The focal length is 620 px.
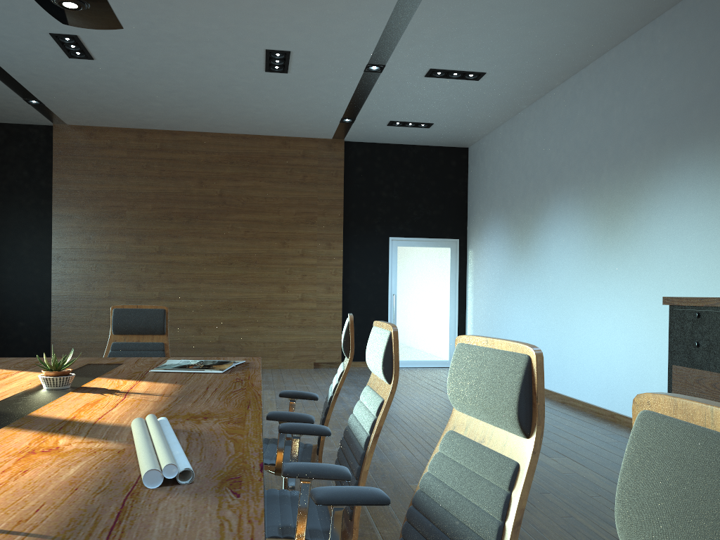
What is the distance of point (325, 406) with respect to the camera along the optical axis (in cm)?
303

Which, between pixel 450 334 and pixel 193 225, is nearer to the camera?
pixel 193 225

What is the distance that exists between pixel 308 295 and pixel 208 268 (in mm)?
1623

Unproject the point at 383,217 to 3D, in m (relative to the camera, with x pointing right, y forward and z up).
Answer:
(0.39, 10.30, 1.34)

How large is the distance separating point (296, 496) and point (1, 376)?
165cm

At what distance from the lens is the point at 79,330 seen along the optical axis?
9473 mm

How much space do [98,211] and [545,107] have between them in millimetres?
6615

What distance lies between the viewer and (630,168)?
5.91 meters

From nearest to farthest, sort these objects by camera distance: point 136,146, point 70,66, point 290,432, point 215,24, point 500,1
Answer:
1. point 290,432
2. point 500,1
3. point 215,24
4. point 70,66
5. point 136,146

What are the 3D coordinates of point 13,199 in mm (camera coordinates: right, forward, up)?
(-5234, 9395, 1500)

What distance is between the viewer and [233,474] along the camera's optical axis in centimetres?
147

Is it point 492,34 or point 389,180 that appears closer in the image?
point 492,34

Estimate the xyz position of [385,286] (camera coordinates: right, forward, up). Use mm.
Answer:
(425, 10325, 203)

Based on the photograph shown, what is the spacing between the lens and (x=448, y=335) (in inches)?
415

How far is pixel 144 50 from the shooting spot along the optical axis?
6.45 m

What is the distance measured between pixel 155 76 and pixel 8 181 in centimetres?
370

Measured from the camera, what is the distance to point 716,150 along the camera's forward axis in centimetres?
479

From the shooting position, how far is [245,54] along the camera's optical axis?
6.53 m

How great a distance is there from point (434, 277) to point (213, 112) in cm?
437

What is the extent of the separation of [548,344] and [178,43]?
5319mm

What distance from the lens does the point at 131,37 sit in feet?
20.1

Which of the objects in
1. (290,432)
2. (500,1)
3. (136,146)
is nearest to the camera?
(290,432)

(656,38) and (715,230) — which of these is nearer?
(715,230)
